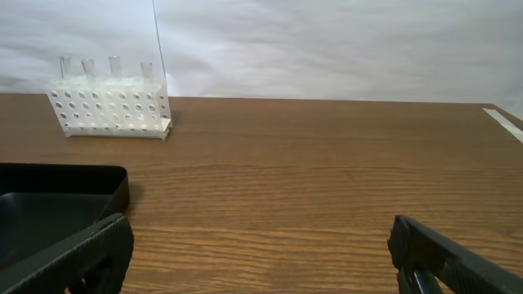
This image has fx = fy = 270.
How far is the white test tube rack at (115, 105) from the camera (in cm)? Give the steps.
Physical span ≈ 19.0 cm
Edges: (47, 95), (167, 98)
Span in the image = √((167 − 47)² + (98 − 95)²) = 120 px
Distance from the camera = focal length × physical span / span in the image = 270 × 19.0 / 120 = 42.8 cm
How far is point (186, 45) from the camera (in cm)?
55.7
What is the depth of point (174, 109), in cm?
56.2
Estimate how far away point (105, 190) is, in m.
0.34
